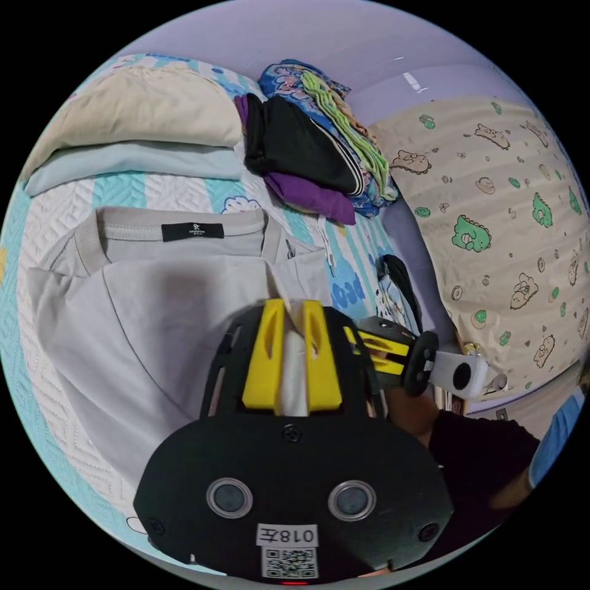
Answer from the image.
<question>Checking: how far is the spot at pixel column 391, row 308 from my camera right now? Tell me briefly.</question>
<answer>0.69 m, roughly.</answer>
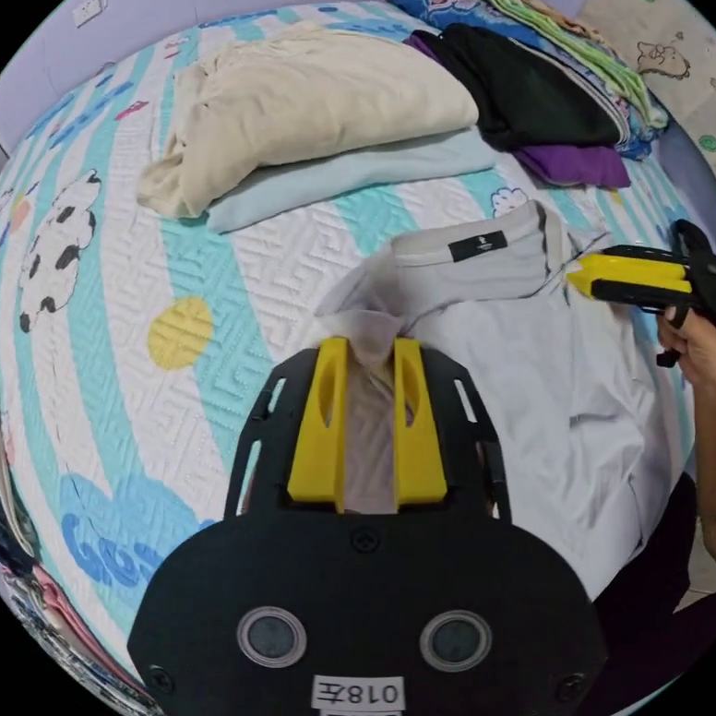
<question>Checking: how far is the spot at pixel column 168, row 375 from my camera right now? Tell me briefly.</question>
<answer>0.19 m, roughly.</answer>
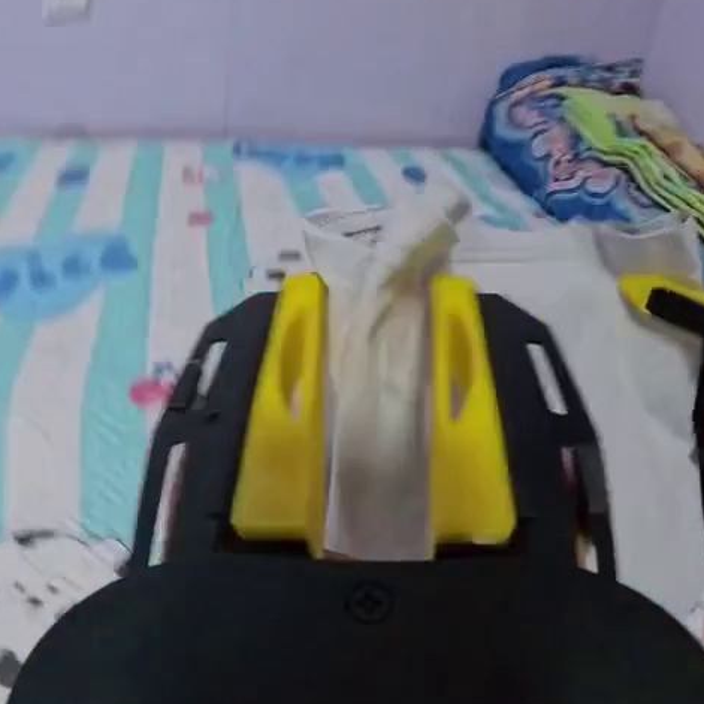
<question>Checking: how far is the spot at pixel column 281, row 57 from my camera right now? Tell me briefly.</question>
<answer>0.82 m, roughly.</answer>
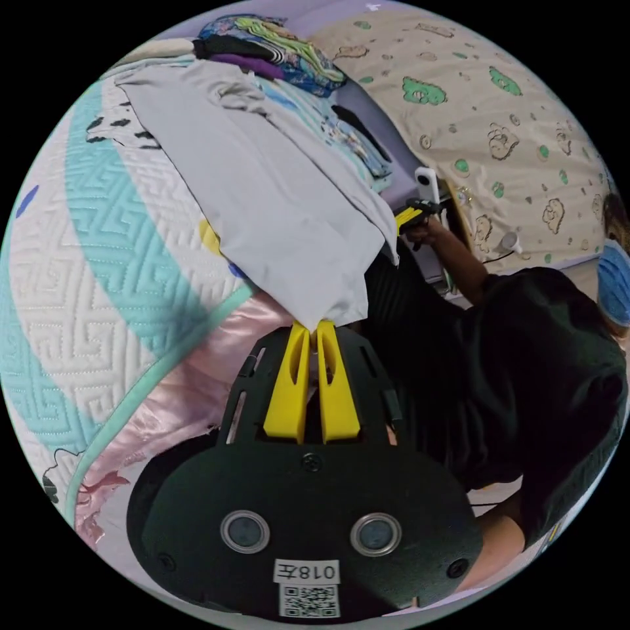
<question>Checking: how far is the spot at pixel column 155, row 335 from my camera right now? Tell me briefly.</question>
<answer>0.12 m, roughly.</answer>
